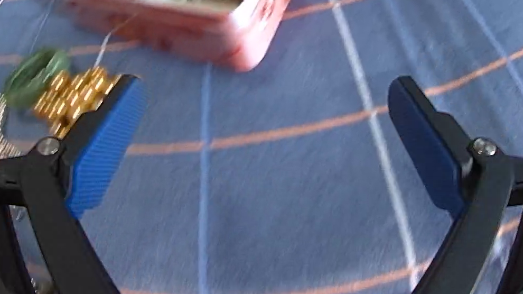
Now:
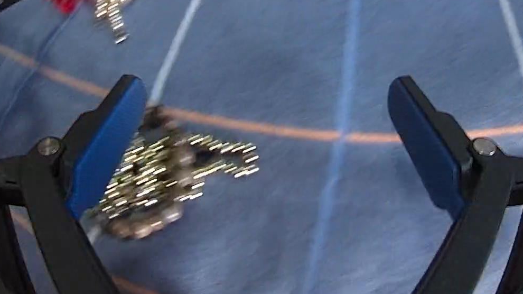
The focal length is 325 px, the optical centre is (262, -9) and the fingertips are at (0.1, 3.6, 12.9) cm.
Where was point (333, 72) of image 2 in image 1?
[190, 246]
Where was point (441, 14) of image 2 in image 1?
[300, 164]
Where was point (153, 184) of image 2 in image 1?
out of view
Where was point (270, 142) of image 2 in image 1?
out of view
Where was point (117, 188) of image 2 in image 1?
out of view
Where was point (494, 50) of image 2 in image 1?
[362, 197]
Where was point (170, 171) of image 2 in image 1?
out of view
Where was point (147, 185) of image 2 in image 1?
out of view
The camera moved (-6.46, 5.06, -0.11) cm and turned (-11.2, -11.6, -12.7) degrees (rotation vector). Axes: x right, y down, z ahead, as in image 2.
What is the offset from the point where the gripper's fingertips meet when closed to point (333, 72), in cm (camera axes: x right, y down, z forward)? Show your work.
Same point in image 1: (190, 246)
Lens distortion: too large to triangulate
Estimated depth ≈ 14.6 cm
Right of the camera ≈ 3.3 cm
Down from the camera ≈ 3.8 cm
From the fingertips = (right, down, depth) - fingertips = (3.3, 3.8, 14.6) - (0.1, 3.6, 12.9) = (3.2, 0.2, 1.7) cm
Between the fingers? no
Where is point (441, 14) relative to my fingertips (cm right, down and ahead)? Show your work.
Same point in image 1: (300, 164)
Lens distortion: too large to triangulate
Estimated depth ≈ 15.5 cm
Right of the camera ≈ 9.6 cm
Down from the camera ≈ 1.2 cm
From the fingertips = (right, down, depth) - fingertips = (9.6, 1.2, 15.5) - (0.1, 3.6, 12.9) = (9.5, -2.4, 2.6) cm
Between the fingers? no
